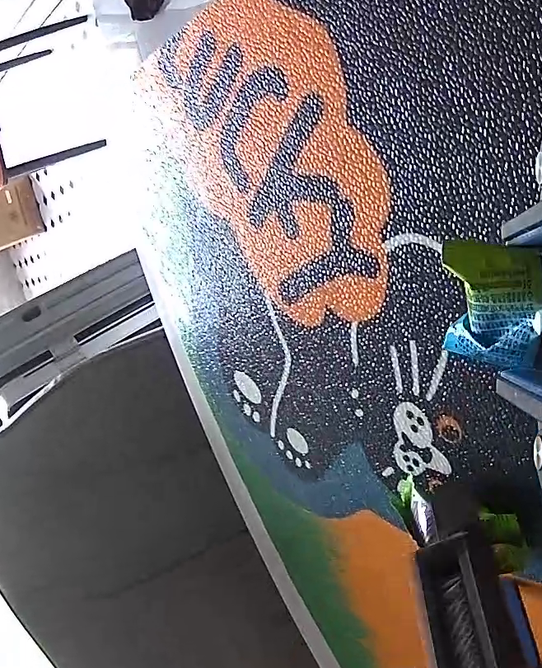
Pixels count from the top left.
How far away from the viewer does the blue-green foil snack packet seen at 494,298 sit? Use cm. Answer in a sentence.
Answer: The camera is 12.5 cm from the blue-green foil snack packet seen at 494,298.
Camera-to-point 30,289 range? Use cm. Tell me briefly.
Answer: Approximately 273.5 cm.
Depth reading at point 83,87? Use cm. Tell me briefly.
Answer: Looks like 175.7 cm.
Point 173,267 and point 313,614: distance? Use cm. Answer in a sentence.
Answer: I'd say 25.8 cm.
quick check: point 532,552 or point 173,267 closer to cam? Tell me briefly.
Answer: Point 532,552.
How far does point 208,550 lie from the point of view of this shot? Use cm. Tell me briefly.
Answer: Looks like 60.0 cm.
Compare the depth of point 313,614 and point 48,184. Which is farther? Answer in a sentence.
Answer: Point 48,184 is the more distant one.
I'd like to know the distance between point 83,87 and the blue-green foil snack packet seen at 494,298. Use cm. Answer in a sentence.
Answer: I get 191.0 cm.
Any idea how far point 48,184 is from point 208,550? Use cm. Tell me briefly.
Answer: Around 192.9 cm.
